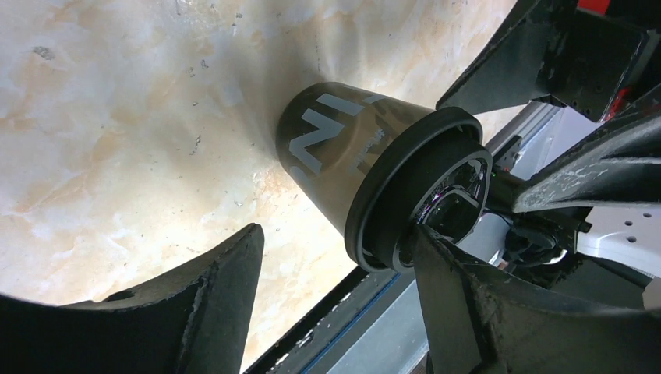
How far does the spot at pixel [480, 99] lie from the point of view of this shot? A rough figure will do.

Looks like 20 cm.

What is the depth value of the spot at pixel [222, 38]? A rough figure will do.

The depth is 16 cm.

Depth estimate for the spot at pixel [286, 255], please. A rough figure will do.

The camera is 27 cm from the spot at pixel [286, 255].

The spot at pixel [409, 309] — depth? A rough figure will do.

Somewhere near 56 cm.

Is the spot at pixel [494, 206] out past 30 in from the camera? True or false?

false

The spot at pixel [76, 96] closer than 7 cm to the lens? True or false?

false

